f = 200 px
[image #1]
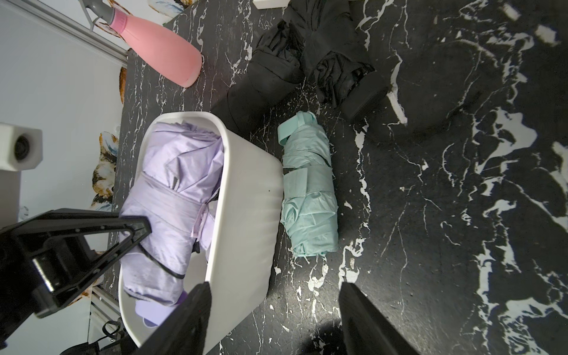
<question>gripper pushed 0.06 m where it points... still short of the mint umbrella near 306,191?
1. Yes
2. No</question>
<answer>1</answer>
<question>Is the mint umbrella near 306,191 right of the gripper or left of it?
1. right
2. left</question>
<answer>1</answer>
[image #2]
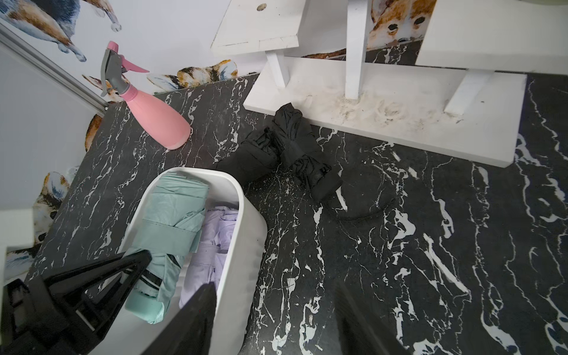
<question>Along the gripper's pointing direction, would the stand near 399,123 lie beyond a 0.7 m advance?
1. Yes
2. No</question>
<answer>2</answer>
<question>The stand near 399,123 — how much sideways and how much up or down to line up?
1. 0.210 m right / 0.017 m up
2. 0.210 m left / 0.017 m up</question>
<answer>1</answer>
